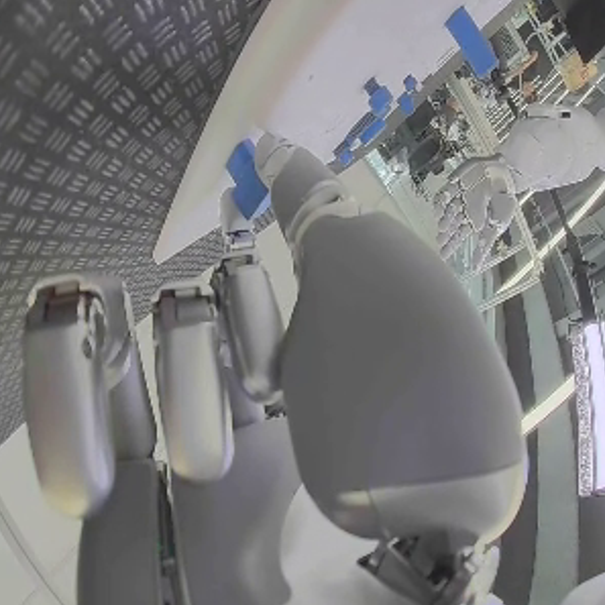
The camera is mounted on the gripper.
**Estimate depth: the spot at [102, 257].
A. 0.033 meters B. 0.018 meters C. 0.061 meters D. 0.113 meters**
D

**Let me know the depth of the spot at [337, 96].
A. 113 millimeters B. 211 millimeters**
A

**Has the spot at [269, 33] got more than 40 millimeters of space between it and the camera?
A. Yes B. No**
A

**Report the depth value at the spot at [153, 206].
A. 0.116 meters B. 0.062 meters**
A

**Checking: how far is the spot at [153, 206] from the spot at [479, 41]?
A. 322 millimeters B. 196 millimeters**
B

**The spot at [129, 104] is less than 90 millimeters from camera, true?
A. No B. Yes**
B

